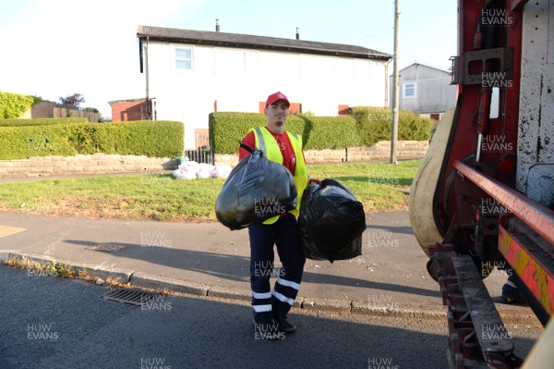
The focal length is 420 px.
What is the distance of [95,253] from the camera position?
218 inches

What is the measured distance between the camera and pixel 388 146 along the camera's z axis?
64.4ft

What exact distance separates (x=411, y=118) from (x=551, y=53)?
18819 mm

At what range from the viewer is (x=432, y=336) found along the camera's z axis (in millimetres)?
3402

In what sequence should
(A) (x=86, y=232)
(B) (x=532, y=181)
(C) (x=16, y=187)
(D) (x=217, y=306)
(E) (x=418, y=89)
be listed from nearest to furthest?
(B) (x=532, y=181) → (D) (x=217, y=306) → (A) (x=86, y=232) → (C) (x=16, y=187) → (E) (x=418, y=89)

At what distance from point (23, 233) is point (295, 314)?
16.9ft

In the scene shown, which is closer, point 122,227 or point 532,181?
point 532,181

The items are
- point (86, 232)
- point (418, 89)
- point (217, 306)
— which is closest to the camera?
point (217, 306)

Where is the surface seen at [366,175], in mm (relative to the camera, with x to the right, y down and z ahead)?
(2618, -271, 12203)

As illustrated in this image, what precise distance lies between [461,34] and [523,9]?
25.6 inches

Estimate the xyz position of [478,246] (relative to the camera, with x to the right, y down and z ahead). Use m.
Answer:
(1.32, 0.40, 2.71)

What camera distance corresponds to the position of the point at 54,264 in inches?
199

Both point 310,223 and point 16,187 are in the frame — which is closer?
point 310,223

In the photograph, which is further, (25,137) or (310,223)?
(25,137)

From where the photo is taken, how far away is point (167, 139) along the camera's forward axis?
1559 cm

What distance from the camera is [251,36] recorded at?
25.2 m

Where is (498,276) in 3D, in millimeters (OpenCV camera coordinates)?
(2421, 1011, 4547)

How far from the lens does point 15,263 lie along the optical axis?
5332 mm

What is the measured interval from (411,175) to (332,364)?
9.75 m

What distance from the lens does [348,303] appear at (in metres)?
3.93

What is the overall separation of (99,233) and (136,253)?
58.5 inches

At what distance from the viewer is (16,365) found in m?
3.01

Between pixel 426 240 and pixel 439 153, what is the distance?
0.70 meters
